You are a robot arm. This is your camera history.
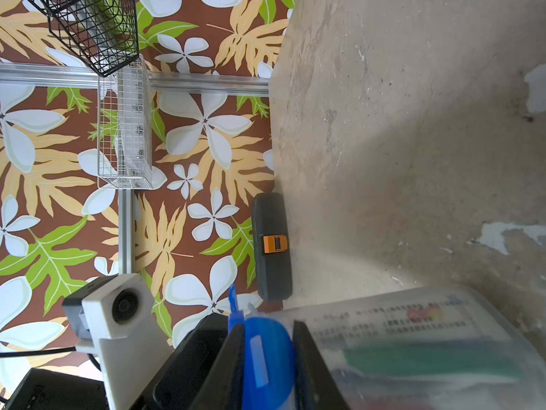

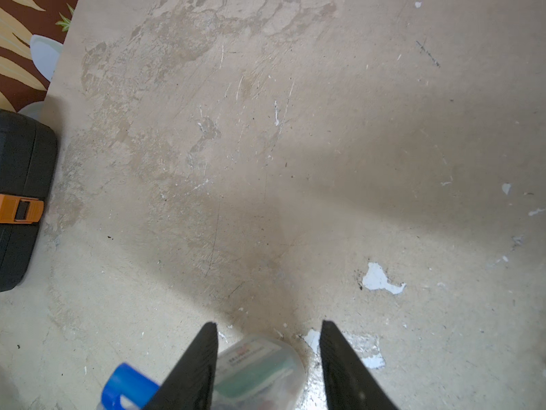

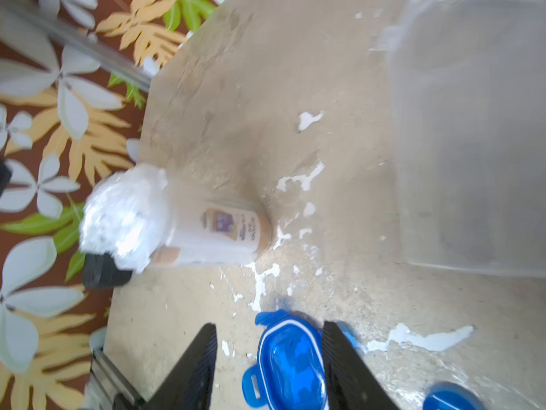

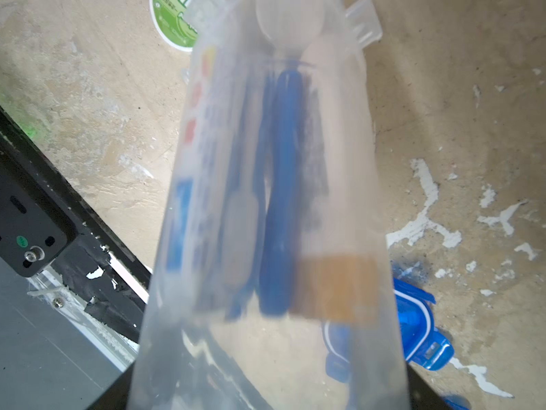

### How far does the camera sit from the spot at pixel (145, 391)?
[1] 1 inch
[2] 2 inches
[2]

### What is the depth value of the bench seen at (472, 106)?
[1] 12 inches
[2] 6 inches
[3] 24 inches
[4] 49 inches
[2]

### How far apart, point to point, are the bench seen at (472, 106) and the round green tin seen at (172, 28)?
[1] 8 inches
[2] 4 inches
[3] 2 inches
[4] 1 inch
[1]

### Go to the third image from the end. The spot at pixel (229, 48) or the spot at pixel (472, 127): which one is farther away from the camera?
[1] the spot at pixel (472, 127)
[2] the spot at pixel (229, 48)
[2]

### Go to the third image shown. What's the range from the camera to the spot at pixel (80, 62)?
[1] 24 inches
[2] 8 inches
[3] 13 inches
[1]

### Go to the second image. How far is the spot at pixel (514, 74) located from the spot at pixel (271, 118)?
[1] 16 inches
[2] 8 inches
[2]

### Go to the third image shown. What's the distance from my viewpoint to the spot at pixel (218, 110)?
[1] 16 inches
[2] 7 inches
[1]

